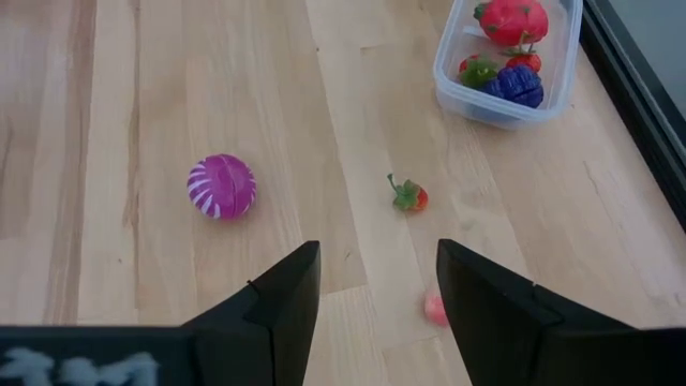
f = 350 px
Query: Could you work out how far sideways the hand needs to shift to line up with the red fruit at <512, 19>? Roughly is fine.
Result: Right by 16 cm.
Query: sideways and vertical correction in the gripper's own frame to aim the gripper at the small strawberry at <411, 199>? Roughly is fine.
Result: Right by 5 cm; down by 6 cm.
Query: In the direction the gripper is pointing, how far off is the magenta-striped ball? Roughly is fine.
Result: 16 cm.
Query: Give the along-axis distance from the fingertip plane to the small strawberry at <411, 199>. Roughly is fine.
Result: 19 cm.
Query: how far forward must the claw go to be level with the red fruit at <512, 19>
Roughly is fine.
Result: 29 cm.
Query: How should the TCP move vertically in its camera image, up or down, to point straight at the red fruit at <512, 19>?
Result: Up.
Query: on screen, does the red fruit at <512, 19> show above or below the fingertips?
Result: Above.
